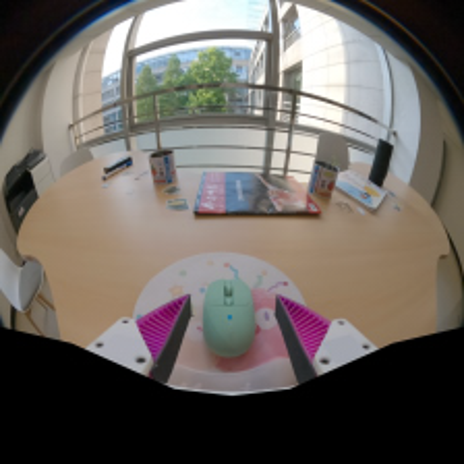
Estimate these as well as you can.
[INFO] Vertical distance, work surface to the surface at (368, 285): 0.0 cm
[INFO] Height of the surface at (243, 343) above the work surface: 3.5 cm
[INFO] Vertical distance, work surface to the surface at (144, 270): 0.0 cm
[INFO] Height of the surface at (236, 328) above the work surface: 4.1 cm
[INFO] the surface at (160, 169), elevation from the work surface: 4.8 cm
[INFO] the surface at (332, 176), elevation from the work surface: 6.6 cm
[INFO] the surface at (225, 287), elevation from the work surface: 3.7 cm
